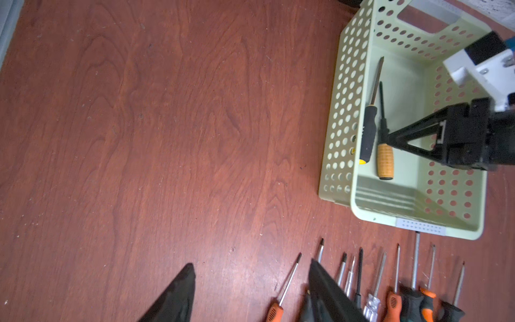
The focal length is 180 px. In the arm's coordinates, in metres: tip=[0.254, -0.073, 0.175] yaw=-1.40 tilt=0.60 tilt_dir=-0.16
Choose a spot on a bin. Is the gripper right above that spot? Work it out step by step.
Bin: at (342, 112)
Spot straight below the gripper: (229, 212)
Error right in the picture: about 0.160 m
Error up in the picture: about 0.136 m
Picture right, in the arm's axes = (cos(yaw), sin(yaw)) = (cos(-1.40), sin(-1.40)) = (0.170, -0.985)
Picture up, in the arm's axes = (-sin(yaw), cos(yaw)) = (0.985, 0.170)
Move = error right * picture right + error up * picture up = 0.160 * (0.170, -0.985) + 0.136 * (0.985, 0.170) = (0.161, -0.134) m
New position = tip + move = (0.254, -0.073) + (0.161, -0.134) = (0.415, -0.207) m
Distance to move = sqrt(0.161^2 + (-0.134)^2) = 0.209 m
Lined up (within 0.02 m)? 0.209 >= 0.02, so no
